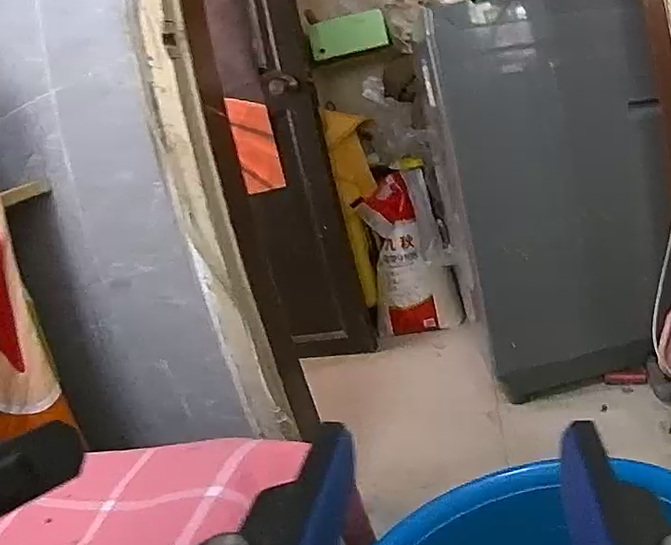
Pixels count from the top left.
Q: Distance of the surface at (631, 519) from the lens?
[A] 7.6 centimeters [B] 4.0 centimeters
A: [A]
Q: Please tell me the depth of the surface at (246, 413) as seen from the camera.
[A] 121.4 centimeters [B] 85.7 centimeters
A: [B]
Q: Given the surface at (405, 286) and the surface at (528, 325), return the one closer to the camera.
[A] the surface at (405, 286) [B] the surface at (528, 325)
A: [B]
